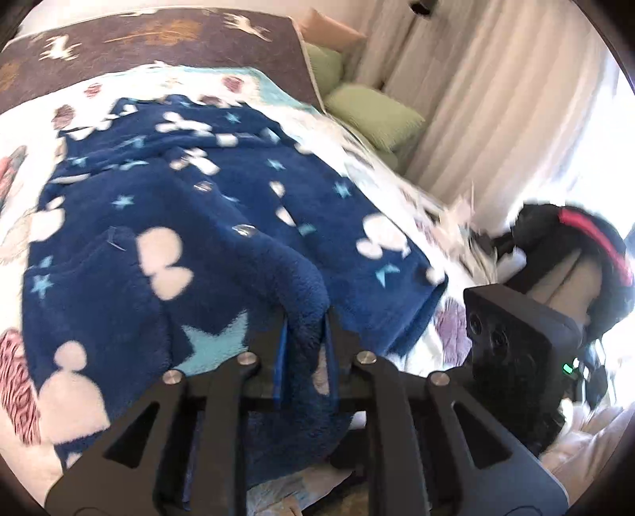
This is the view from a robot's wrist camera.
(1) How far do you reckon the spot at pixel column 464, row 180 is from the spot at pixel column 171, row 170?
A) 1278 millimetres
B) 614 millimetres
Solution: A
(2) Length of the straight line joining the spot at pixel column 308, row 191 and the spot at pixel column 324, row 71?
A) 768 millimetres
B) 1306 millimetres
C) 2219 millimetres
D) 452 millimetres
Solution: B
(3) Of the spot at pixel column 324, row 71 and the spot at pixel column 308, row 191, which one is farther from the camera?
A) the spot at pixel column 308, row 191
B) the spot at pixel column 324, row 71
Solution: B
